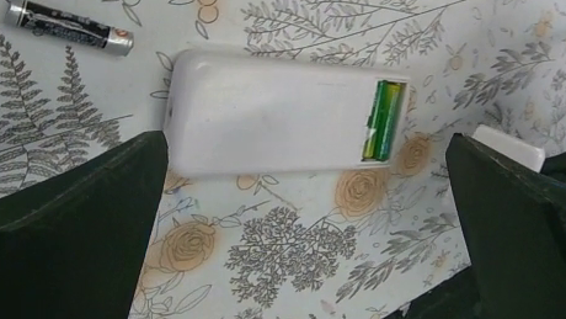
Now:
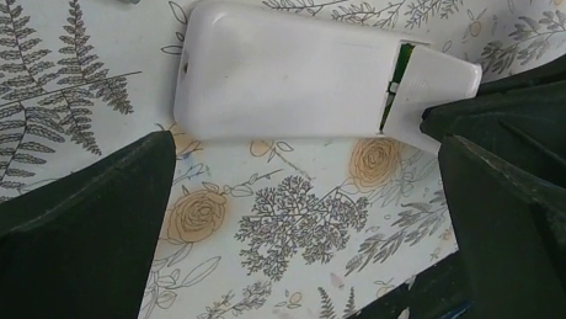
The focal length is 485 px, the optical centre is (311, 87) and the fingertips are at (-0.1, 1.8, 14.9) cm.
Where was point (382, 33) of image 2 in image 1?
[360, 72]
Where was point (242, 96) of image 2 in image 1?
[226, 135]
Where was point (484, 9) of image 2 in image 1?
[463, 44]
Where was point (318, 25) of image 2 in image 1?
[297, 66]
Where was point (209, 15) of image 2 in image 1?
[193, 62]
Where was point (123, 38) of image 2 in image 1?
[114, 86]
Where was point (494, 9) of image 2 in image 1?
[473, 43]
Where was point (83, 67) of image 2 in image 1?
[79, 112]
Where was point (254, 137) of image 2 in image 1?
[240, 171]
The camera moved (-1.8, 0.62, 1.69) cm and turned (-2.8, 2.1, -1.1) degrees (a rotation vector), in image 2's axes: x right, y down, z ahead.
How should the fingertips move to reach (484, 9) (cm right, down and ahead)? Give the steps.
In image 1: (463, 44)
Lens distortion: small
With the camera's turn undone = (463, 44) rotated by (2.8, -2.1, 1.1) degrees = (445, 23)
Shift in x = 445 - 484 = -39 px
Pixels from centre = 445 - 311 = 134 px
Depth = (focal length * move right - pixels from centre * move ahead) / shift = (485 * (-1.8) - 134 * 1.69) / (-39) = (-873 - 226.46) / (-39) = -1099.46 / (-39) = 28.2 cm
Right of the camera = (x - centre x) * depth / focal length = (484 - 311) * 28.2 / 485 = 10.1 cm
Down from the camera = (y - centre y) * depth / focal length = (9 - 87) * 28.2 / 485 = -4.5 cm
From the fingertips = (right, down, depth) - fingertips = (10.1, -4.5, 28.2) - (-0.1, 1.8, 14.9) = (10.2, -6.3, 13.3) cm
Between the fingers? no
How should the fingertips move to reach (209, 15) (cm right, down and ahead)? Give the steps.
In image 1: (193, 62)
Lens distortion: small
With the camera's turn undone = (193, 62) rotated by (2.8, -2.1, 1.1) degrees = (174, 35)
Shift in x = 174 - 209 = -35 px
Pixels from centre = 174 - 311 = -137 px
Depth = (focal length * move right - pixels from centre * move ahead) / shift = (485 * (-1.8) - (-137) * 1.69) / (-35) = (-873 - (-231.53)) / (-35) = -641.47 / (-35) = 18.3 cm
Right of the camera = (x - centre x) * depth / focal length = (209 - 311) * 18.3 / 485 = -3.8 cm
Down from the camera = (y - centre y) * depth / focal length = (15 - 87) * 18.3 / 485 = -2.7 cm
From the fingertips = (right, down, depth) - fingertips = (-3.8, -2.7, 18.3) - (-0.1, 1.8, 14.9) = (-3.7, -4.5, 3.4) cm
Between the fingers? no
